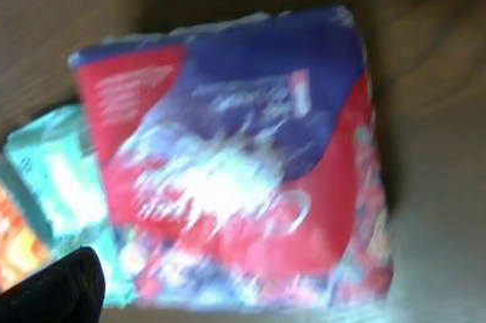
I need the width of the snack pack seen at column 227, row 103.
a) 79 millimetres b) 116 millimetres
b
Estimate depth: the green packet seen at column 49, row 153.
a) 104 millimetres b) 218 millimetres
b
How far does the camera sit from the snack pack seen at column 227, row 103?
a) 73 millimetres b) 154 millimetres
b
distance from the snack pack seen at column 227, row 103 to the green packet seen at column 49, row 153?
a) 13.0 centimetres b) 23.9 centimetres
a
